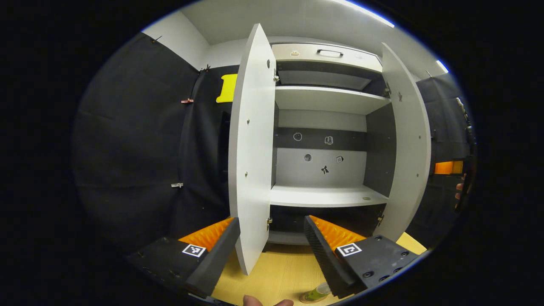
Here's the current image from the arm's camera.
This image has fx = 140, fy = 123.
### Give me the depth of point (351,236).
8.1cm.

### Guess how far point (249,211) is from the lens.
24.3cm.

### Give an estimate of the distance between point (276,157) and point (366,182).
52.0cm.

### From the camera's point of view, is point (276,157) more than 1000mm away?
No.

